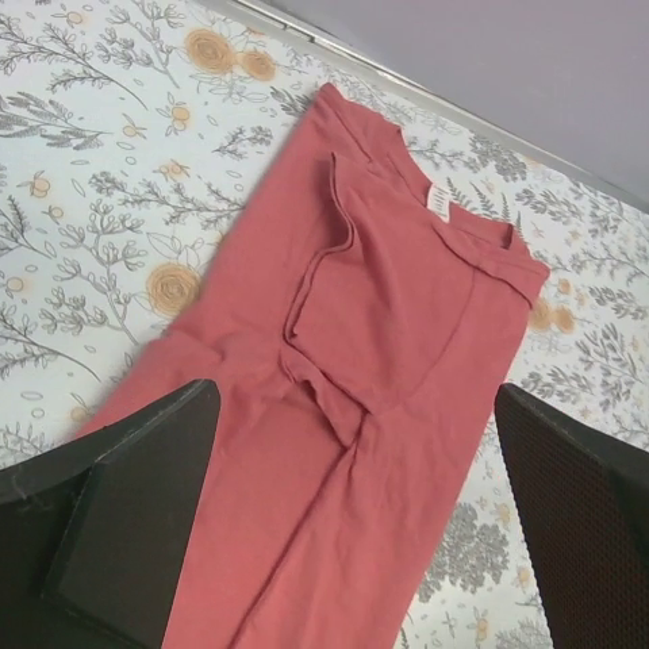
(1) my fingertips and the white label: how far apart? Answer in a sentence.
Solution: The white label is located 15 inches from the end effector's fingertips.
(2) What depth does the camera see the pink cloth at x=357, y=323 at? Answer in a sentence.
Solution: By my estimate, the pink cloth is 17 inches from the camera.
